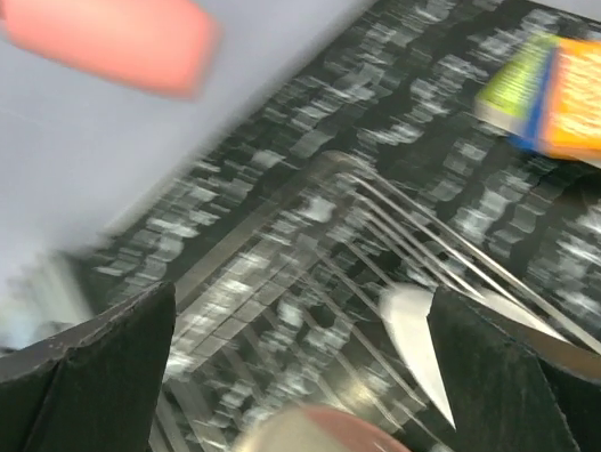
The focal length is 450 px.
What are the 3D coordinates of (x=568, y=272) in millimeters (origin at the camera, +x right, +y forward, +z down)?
(262, 431, 45)

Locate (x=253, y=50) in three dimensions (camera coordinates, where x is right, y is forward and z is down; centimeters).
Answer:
(-7.6, 72.9, -28.3)

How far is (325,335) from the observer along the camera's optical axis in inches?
19.36

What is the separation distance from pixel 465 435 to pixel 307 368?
0.382m

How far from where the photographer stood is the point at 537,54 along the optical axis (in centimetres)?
53.7

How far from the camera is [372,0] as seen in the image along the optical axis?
0.743 m

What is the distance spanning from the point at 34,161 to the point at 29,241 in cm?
14.0

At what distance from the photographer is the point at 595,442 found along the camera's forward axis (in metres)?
0.063

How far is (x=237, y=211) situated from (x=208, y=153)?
138 mm

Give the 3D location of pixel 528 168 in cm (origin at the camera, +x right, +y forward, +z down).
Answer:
(25.6, 49.9, -6.5)

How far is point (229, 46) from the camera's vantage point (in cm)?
70.0

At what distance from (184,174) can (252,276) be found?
0.237 meters

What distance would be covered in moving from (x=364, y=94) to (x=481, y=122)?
17.5 cm

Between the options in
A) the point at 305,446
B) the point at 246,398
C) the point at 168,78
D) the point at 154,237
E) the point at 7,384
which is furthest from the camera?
the point at 154,237

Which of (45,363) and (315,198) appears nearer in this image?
(45,363)

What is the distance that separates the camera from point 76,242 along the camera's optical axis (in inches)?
29.24

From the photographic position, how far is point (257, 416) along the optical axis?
0.476 meters

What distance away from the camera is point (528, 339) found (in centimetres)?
9.3

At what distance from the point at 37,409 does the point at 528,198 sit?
50.7cm

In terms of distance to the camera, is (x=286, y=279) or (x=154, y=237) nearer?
(x=286, y=279)

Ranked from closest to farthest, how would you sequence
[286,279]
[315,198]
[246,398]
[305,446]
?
[305,446] < [246,398] < [286,279] < [315,198]

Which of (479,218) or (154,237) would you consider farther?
(154,237)

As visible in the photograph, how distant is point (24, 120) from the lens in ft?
1.941
